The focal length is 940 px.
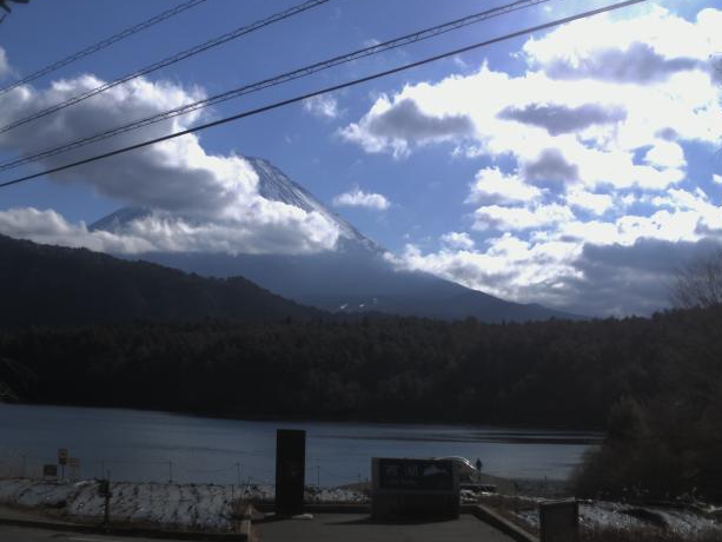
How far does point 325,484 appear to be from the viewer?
4674 centimetres

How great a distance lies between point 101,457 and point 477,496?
1429 inches

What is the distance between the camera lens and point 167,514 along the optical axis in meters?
20.2

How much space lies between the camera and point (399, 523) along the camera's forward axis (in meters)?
21.4

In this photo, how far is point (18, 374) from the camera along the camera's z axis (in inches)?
892

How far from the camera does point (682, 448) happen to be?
1648 inches

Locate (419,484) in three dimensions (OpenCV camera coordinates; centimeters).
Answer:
(140, 510, 2231)

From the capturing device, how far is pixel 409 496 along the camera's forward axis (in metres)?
22.3

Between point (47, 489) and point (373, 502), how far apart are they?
27.3ft

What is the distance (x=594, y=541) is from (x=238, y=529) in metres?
7.17

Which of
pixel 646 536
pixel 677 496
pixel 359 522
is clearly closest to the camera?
pixel 646 536

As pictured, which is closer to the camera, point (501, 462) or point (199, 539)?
point (199, 539)

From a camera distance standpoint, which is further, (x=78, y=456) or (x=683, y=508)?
(x=78, y=456)

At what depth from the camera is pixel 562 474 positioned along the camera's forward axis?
6108cm

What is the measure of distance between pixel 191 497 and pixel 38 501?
374 centimetres

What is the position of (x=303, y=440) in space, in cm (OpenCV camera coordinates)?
(-132, 386, 2140)

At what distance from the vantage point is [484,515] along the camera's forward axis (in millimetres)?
22321

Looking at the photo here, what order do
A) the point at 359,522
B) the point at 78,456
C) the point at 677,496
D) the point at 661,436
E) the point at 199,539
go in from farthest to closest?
the point at 78,456
the point at 661,436
the point at 677,496
the point at 359,522
the point at 199,539

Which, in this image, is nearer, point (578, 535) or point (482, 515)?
point (578, 535)

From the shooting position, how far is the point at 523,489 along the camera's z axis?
45.6 meters

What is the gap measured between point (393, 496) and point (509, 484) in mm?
26610

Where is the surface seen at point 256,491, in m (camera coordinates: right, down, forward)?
(-3.01, 6.33, 26.84)

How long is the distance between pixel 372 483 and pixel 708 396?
21.9 m
